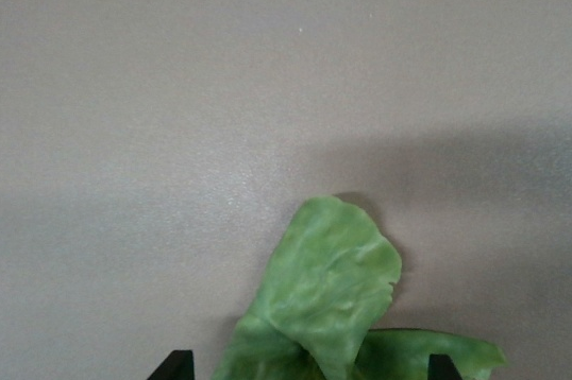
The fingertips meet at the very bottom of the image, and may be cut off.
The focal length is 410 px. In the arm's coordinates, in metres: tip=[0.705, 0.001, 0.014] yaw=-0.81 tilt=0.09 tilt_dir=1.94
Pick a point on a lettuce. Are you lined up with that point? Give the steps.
Lettuce: pixel (323, 320)
Where the gripper would land: (313, 368)
Offset right in the image ≈ 0.006 m
Offset up in the image ≈ 0.022 m
Image right, in the arm's axes = (cos(yaw), sin(yaw)) = (cos(-0.81), sin(-0.81)) = (0.689, -0.724)
Image up, in the arm's axes = (-sin(yaw), cos(yaw)) = (0.724, 0.689)
Move = offset right * image right + offset up * image up = 0.006 * (0.689, -0.724) + 0.022 * (0.724, 0.689) = (0.020, 0.011) m
New position = tip + move = (0.705, 0.001) + (0.020, 0.011) = (0.725, 0.012) m
Length of the move = sqrt(0.020^2 + 0.011^2) = 0.023 m
Lined up (within 0.02 m)? 0.023 >= 0.02, so no
